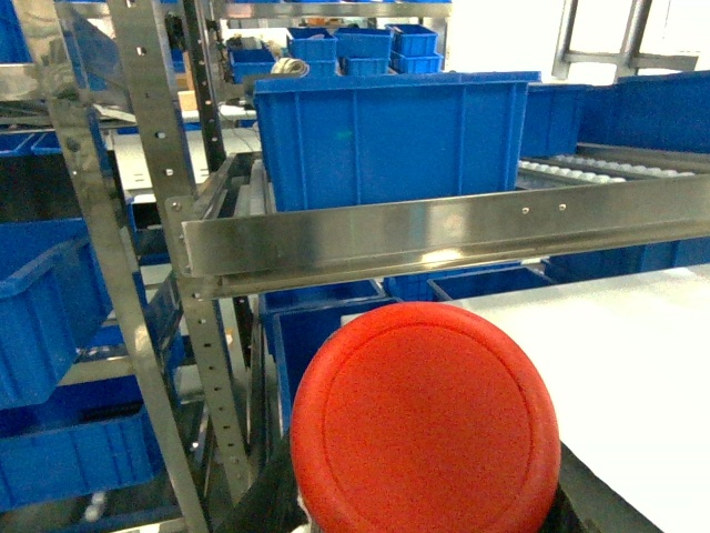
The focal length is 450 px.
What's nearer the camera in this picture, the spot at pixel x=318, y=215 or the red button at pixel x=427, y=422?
the red button at pixel x=427, y=422

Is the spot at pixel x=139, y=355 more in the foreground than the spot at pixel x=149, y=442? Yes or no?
yes

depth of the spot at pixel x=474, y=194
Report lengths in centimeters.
56.0 centimetres

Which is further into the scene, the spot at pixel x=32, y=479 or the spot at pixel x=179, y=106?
the spot at pixel x=32, y=479

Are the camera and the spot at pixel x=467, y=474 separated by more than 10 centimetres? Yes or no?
no

